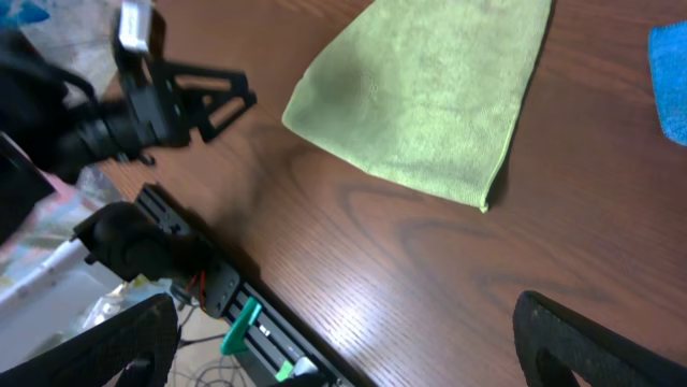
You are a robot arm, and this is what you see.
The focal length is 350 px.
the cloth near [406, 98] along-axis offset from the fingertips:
37.7cm
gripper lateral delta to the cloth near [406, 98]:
Right: 8.0cm
